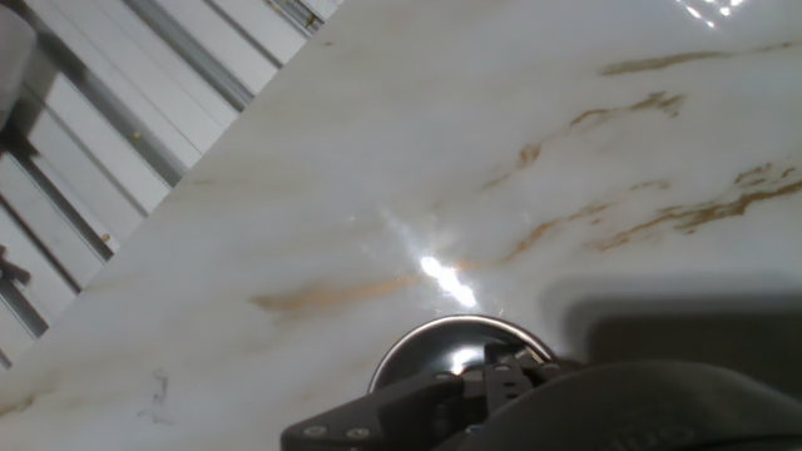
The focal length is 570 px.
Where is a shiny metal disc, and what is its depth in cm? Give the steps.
Pixel: (441, 346)
Endpoints: (382, 359), (529, 333)
Size in pixels = sqrt((529 - 382)^2 + (359 - 333)^2) = 149 px
Real size ≈ 5.8 cm
Distance = focal length * real size / size in pixels = 570 * 5.8 / 149 = 22.2 cm
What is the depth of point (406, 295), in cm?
23.1
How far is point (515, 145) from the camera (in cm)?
23.2
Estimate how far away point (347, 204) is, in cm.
24.0
